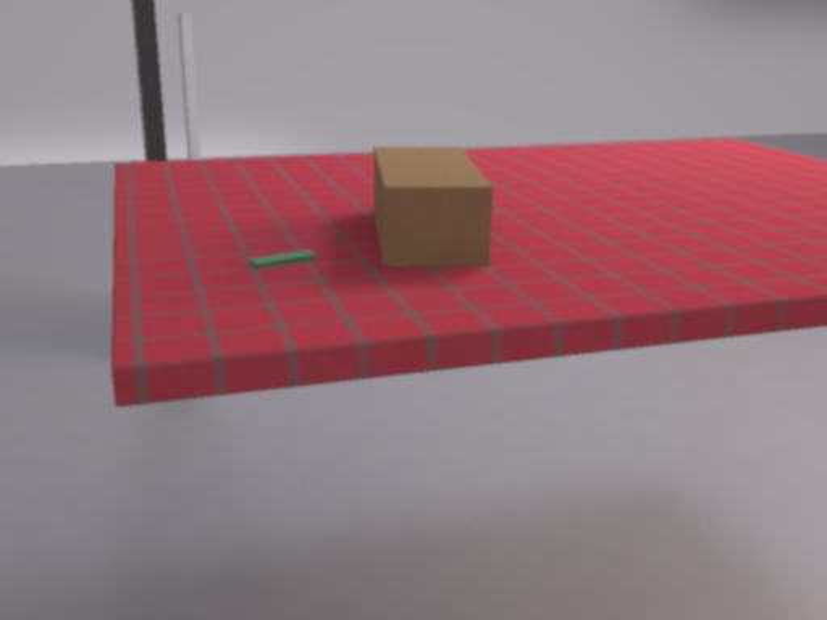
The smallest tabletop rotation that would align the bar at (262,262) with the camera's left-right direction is 34°.
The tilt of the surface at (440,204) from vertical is 0°.
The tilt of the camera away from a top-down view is 71°.
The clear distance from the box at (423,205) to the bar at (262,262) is 2.5 inches.
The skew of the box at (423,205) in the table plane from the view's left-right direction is 85°.
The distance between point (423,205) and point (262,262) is 6.2 inches.
